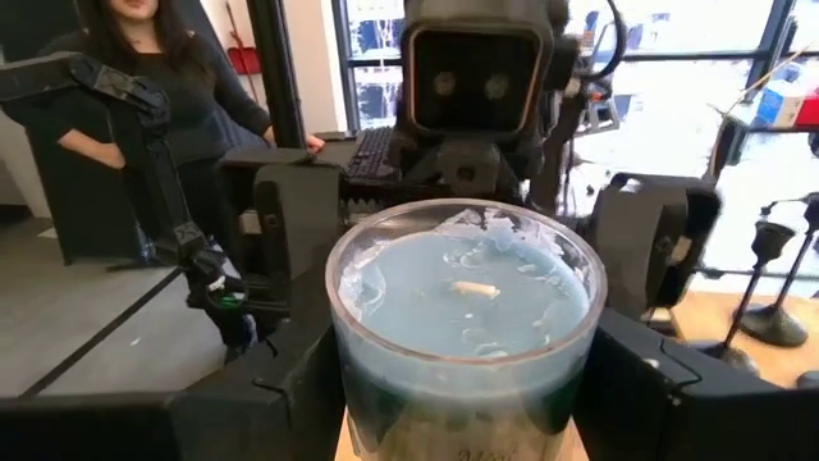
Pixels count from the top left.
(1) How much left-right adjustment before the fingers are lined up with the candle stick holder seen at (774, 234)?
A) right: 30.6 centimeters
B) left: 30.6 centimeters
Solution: A
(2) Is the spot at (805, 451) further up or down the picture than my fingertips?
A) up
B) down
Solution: B
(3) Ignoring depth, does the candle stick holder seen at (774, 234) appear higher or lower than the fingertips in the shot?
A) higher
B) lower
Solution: A
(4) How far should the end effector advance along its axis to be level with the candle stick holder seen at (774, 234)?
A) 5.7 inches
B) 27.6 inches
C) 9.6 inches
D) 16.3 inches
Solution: C
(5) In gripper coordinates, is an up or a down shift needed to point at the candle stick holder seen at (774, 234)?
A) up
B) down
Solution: B
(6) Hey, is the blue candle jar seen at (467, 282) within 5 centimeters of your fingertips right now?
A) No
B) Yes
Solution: B
